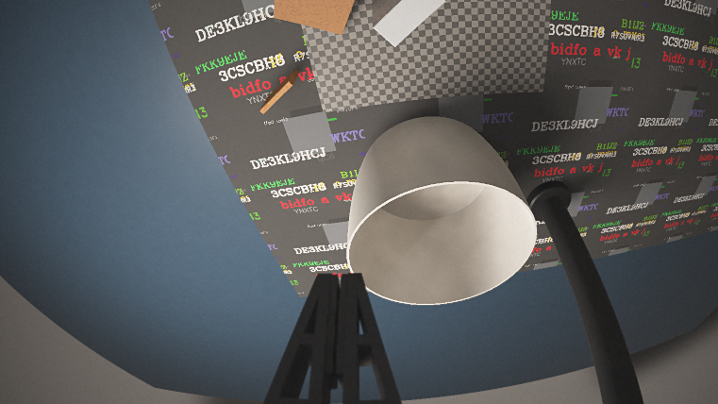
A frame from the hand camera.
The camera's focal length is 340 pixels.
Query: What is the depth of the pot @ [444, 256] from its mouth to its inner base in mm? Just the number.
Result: 166
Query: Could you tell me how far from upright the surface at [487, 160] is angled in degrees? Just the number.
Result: 2
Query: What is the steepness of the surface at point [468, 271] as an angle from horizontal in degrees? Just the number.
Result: 88
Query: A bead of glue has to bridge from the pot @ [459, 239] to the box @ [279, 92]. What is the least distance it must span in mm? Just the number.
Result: 140
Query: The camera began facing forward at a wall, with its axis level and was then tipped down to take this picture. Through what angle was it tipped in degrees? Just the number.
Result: 47
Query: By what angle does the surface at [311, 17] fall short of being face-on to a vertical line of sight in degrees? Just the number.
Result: 36
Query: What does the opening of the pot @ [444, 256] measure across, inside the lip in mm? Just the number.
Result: 244
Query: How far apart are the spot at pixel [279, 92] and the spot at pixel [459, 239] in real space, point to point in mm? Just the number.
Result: 378
